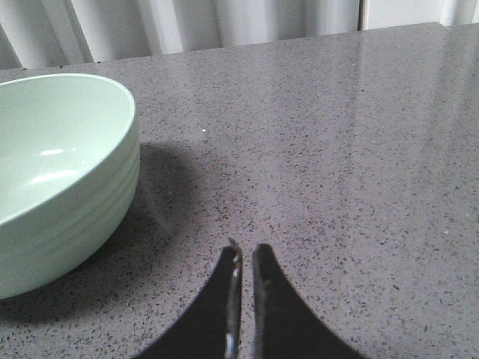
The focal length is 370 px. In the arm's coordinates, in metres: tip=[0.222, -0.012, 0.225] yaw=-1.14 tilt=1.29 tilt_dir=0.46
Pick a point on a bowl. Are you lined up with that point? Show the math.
Bowl: at (70, 143)
Spot straight below the gripper: below the image
Gap right in the image ≈ -0.162 m
Gap up in the image ≈ 0.214 m
Image right, in the arm's axes = (cos(yaw), sin(yaw)) = (cos(-1.14), sin(-1.14)) = (0.418, -0.909)
Image up, in the arm's axes = (-sin(yaw), cos(yaw)) = (0.909, 0.418)
Move = gap right * image right + gap up * image up = -0.162 * (0.418, -0.909) + 0.214 * (0.909, 0.418) = (0.127, 0.237) m
Goal = tip + move = (0.222, -0.012) + (0.127, 0.237) = (0.349, 0.225) m
Distance to move = sqrt(0.127^2 + 0.237^2) = 0.269 m
Lined up (within 0.02 m)? 0.269 >= 0.02, so no
